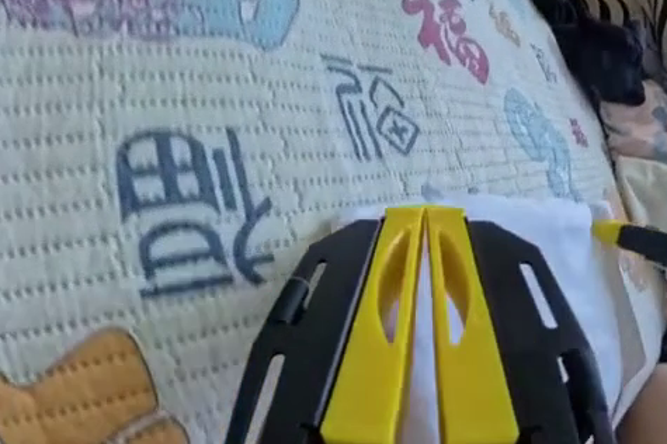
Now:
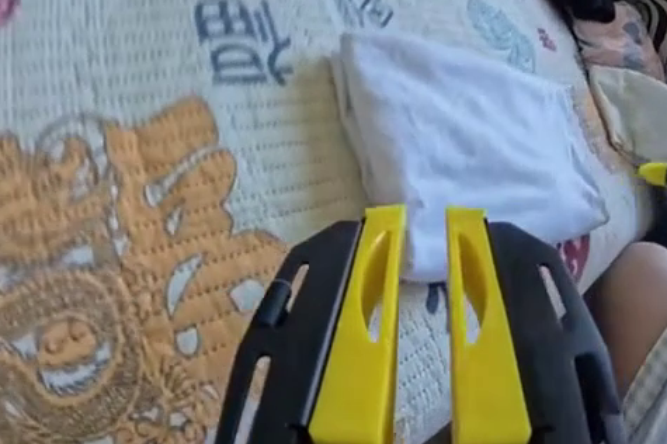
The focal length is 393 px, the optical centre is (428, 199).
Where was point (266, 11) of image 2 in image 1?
[233, 151]
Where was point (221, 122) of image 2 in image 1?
[159, 371]
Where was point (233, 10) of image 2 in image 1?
[181, 153]
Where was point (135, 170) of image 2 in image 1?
out of view
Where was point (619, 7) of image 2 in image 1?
[648, 88]
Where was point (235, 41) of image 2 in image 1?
[183, 213]
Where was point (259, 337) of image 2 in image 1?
on the gripper
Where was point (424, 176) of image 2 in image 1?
hidden
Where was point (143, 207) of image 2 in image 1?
out of view
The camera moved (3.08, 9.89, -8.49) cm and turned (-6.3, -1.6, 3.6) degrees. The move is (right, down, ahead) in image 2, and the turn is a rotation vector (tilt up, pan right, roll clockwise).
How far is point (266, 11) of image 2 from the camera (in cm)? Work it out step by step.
Same point in image 1: (233, 151)
Lens distortion: too large to triangulate
Depth by eye ≈ 25.0 cm
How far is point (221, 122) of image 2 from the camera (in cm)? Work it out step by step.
Same point in image 1: (159, 371)
Lens distortion: too large to triangulate
Depth by eye ≈ 20.9 cm
